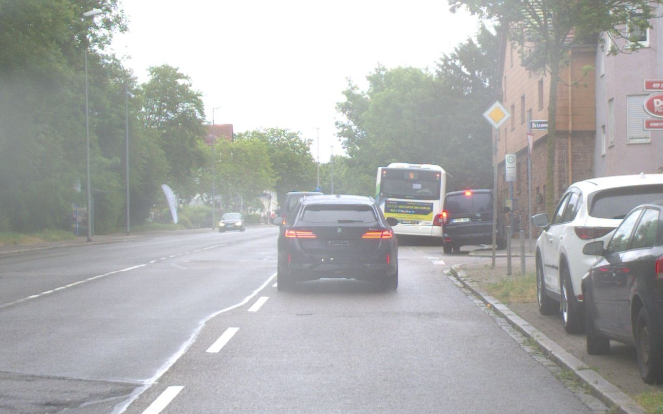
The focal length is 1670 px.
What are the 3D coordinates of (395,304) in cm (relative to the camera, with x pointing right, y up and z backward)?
(84, -126, -2170)

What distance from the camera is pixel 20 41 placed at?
6062cm

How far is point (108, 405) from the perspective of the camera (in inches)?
450

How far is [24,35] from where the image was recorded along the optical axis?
59.8 metres

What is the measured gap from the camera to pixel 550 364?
14.6 m

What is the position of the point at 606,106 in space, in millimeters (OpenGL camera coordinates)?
(9765, 3532, -59066)

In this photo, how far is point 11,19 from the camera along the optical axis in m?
60.9

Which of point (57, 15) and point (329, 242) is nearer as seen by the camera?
point (329, 242)

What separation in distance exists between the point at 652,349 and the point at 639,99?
36196mm

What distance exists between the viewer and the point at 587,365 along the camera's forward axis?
1408 cm

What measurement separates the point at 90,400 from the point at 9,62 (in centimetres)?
4970

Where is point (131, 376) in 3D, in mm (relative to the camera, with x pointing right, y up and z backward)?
(-1578, -1336, -13222)

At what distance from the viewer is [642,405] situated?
38.6ft

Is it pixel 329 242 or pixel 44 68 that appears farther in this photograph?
pixel 44 68

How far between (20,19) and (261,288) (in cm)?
3836

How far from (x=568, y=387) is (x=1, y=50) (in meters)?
50.0

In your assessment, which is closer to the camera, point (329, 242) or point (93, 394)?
point (93, 394)

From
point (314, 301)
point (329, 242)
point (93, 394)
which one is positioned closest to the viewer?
point (93, 394)

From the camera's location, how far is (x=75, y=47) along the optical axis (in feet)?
204

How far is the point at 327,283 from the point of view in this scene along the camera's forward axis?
2617 cm

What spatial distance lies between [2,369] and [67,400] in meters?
1.86

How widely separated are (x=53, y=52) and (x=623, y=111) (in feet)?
70.7

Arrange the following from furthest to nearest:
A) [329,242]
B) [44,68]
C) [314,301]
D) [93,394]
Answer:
[44,68], [329,242], [314,301], [93,394]
